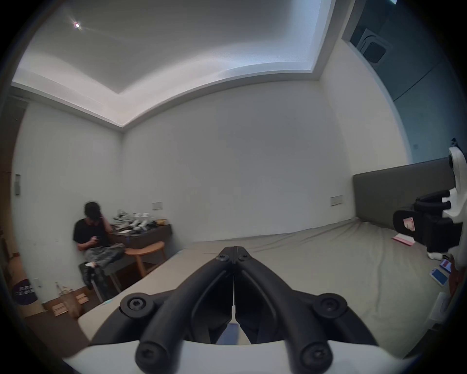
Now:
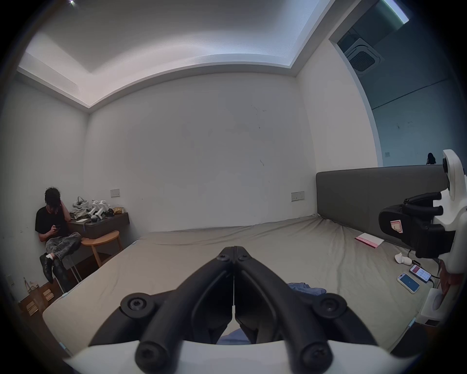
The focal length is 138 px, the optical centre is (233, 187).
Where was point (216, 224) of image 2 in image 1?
[259, 233]
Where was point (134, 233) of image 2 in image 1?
[178, 244]
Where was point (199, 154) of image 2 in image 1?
[240, 166]
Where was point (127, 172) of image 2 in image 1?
[168, 186]
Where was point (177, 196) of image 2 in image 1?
[220, 207]
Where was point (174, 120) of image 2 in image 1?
[211, 135]
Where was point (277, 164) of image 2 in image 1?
[315, 170]
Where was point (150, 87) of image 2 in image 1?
[182, 105]
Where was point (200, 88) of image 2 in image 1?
[231, 102]
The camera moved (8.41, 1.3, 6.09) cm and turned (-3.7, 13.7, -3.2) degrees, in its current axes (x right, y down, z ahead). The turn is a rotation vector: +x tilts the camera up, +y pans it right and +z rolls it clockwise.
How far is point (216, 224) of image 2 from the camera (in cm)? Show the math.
Match in image 1: (259, 233)
Lens distortion: small
Corrected for the turn = (259, 233) rotated by (3.7, -13.7, 3.2) degrees = (223, 223)
Parallax in x = 223 - 216 = 7 px, too small to triangulate
Depth: about 140.5 cm
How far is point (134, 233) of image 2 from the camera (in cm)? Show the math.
Match in image 1: (178, 244)
Lens distortion: too large to triangulate
Depth: about 134.8 cm
